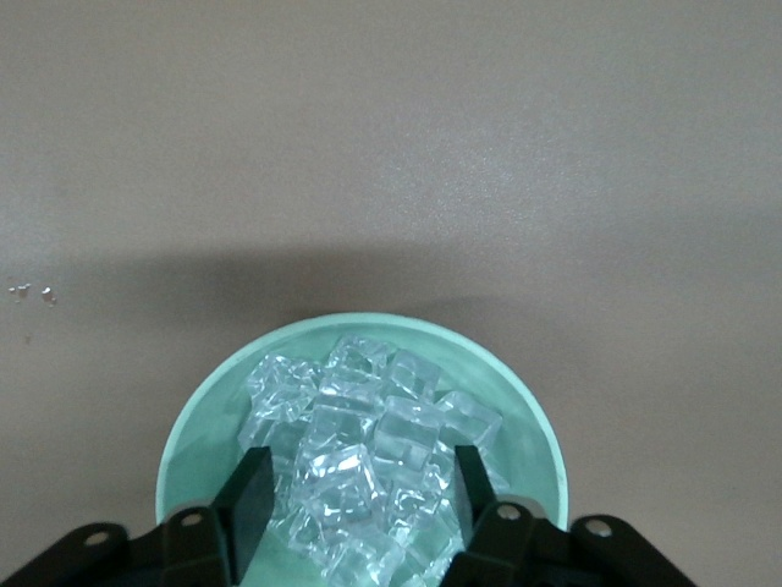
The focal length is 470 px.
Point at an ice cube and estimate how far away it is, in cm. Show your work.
Location: (281, 385)
Edges: (246, 381), (314, 395)
Size in pixels = √((314 − 246)² + (395 − 381)²) = 69 px
True size ≈ 2.6 cm
Depth = focal length × true size / size in pixels = 470 × 2.6 / 69 = 17.7 cm
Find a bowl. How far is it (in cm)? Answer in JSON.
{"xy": [202, 453], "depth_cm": 16.9}
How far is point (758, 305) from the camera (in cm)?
20.1
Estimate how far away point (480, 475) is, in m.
0.134
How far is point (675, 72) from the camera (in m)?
0.188
